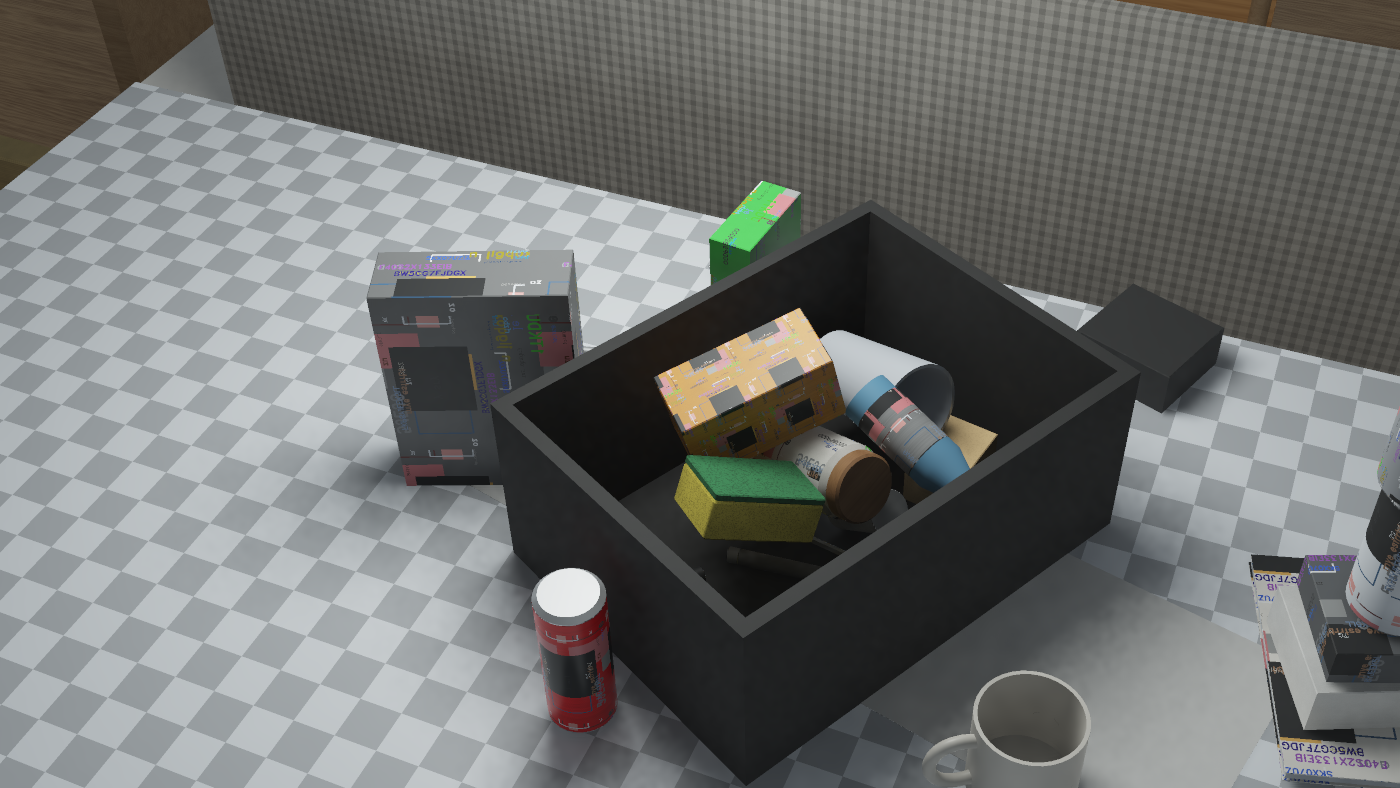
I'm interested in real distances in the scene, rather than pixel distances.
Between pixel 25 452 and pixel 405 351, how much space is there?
409 mm

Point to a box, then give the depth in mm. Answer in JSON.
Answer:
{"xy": [466, 348], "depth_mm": 1318}

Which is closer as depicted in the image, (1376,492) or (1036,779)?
(1036,779)

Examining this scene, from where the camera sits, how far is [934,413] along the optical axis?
1376 mm

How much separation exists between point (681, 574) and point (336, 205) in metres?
0.793

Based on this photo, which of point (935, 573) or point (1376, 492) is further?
point (1376, 492)

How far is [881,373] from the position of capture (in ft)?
4.369

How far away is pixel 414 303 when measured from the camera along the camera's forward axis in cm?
128.7

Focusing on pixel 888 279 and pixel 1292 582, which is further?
pixel 888 279

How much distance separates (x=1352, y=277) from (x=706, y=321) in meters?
0.712

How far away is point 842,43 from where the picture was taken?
1.704m

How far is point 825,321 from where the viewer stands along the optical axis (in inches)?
57.57

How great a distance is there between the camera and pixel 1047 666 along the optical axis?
4.144ft

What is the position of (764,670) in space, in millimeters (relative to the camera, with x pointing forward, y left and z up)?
(1119, -44, -189)

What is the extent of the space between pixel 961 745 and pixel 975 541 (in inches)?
6.44

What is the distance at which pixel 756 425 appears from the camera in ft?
4.148

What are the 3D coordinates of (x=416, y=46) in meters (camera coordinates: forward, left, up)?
(1.946, 0.337, 0.413)

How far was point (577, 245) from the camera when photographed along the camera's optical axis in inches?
65.96
